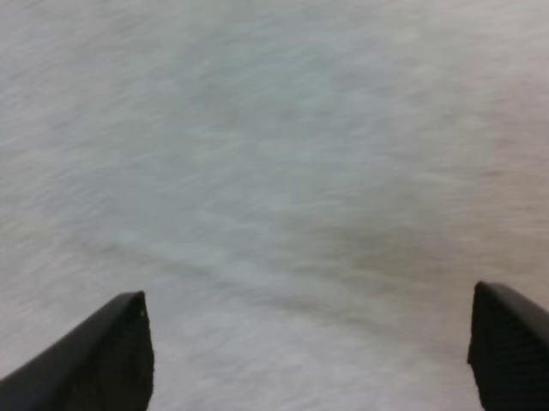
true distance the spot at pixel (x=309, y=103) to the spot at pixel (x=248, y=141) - 1.8 inches
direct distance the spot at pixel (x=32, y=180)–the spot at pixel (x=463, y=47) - 11.5 inches
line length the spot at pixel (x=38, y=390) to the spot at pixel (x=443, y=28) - 12.6 inches
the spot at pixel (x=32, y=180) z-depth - 13.9 inches
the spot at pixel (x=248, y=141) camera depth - 13.2 inches
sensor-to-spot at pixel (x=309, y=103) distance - 13.1 inches
